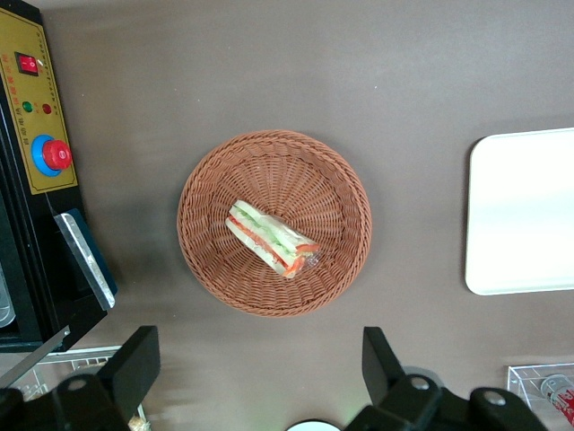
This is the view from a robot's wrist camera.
Estimate the sandwich's real width, not how big it looks in the image. -> 6.1 cm
Judging by the image, how wide do you think the round reddish-brown wicker basket is? -> 29.1 cm
Please estimate how far the cream-beige tray at (526, 211) lies from the round reddish-brown wicker basket at (209, 184). -> 50.2 cm
